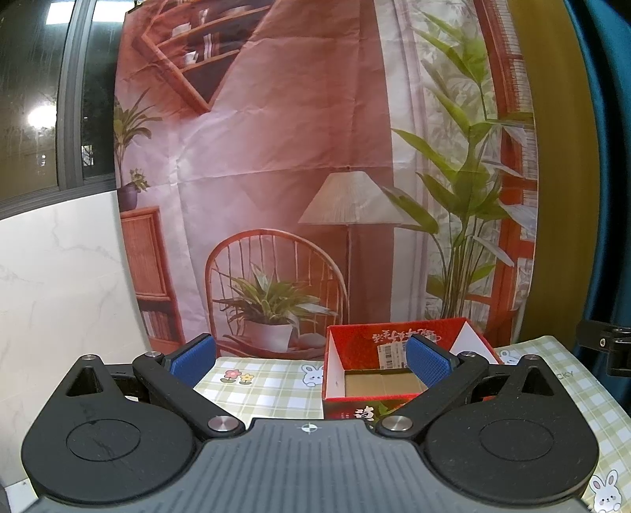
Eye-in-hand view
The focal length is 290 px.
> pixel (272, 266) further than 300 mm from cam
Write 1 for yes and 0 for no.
1
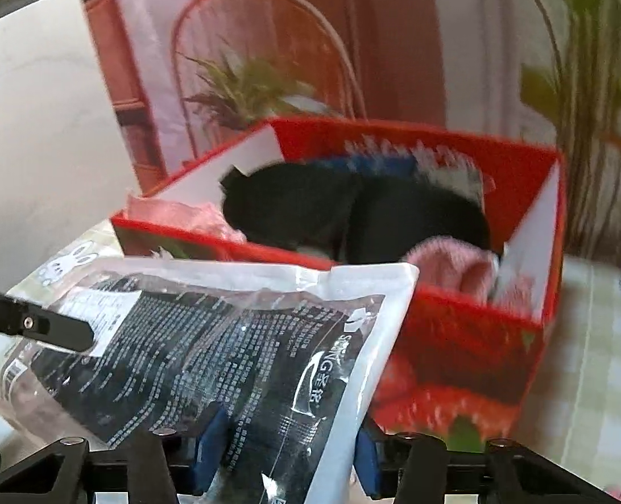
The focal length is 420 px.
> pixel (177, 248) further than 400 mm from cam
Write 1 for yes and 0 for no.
0
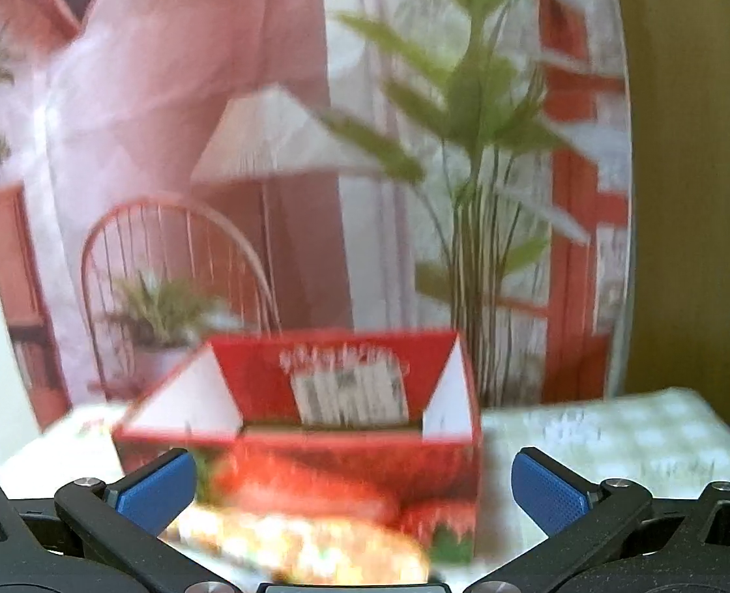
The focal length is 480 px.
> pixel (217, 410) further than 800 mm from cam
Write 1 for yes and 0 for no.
0
